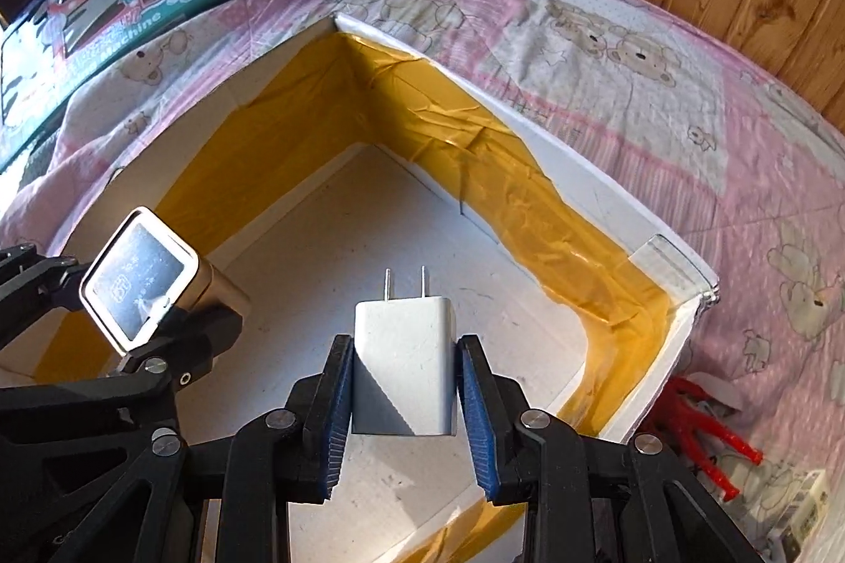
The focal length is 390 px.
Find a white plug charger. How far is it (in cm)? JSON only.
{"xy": [404, 364], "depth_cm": 10.6}
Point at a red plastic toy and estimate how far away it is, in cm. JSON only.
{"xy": [703, 423], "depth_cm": 15.6}
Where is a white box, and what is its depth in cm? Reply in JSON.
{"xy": [584, 180], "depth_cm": 13.4}
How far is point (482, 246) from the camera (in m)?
0.25
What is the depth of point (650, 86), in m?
0.29
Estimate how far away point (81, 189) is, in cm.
31.5
